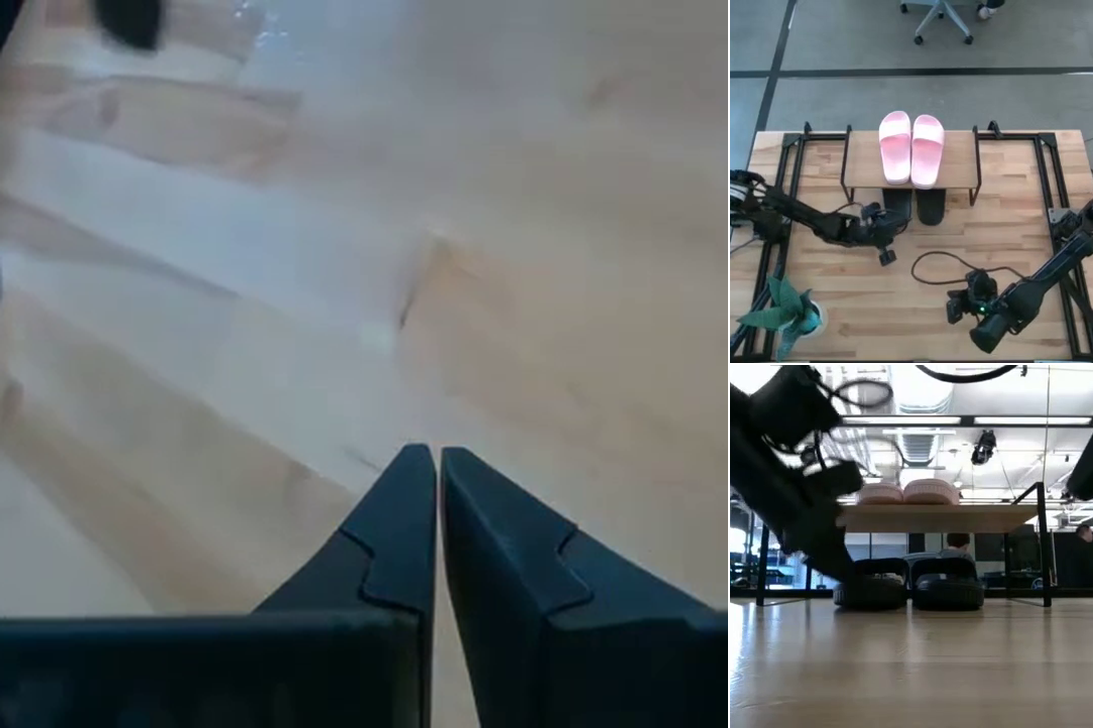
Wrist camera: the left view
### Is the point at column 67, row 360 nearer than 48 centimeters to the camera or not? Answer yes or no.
yes

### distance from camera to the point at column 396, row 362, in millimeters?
Estimated at 212 millimeters.

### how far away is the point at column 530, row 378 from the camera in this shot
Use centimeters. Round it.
I'd say 18 centimeters.

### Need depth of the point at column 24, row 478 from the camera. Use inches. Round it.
It's about 13 inches away.

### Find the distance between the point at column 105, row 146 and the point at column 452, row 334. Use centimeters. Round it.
25 centimeters

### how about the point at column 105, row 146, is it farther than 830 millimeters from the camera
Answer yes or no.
no

